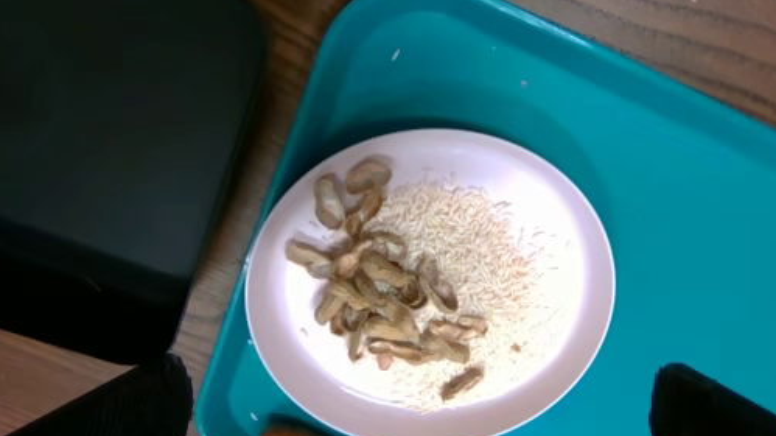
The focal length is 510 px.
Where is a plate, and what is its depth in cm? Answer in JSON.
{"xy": [468, 158], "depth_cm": 24.4}
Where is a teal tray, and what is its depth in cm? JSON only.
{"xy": [765, 240], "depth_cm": 27.3}
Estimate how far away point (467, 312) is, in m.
0.26
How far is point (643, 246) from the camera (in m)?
0.27
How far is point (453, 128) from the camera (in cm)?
24.3
